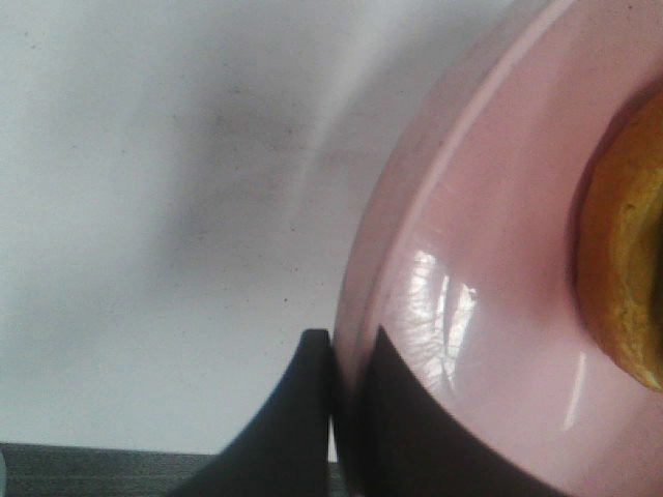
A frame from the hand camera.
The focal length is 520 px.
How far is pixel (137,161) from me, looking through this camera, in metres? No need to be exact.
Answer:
0.16 metres.
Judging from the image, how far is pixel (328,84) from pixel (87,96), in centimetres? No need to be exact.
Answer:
8 centimetres.
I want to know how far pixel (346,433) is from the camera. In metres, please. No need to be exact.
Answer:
0.09 metres.
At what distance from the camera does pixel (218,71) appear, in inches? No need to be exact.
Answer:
6 inches.
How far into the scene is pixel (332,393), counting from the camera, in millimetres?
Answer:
93 millimetres.
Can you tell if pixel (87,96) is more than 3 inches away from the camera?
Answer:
Yes.
